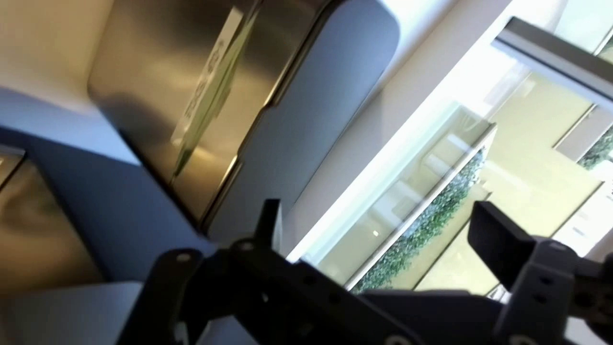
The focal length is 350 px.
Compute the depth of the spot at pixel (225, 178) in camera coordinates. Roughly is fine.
Approximately 10 in
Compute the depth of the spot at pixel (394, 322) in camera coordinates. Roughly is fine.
Approximately 3 in
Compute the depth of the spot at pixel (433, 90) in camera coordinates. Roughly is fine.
Approximately 33 in
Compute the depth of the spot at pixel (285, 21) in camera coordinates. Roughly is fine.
Approximately 9 in
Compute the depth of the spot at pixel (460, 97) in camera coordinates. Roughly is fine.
Approximately 42 in
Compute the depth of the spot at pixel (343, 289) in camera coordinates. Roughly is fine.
Approximately 3 in
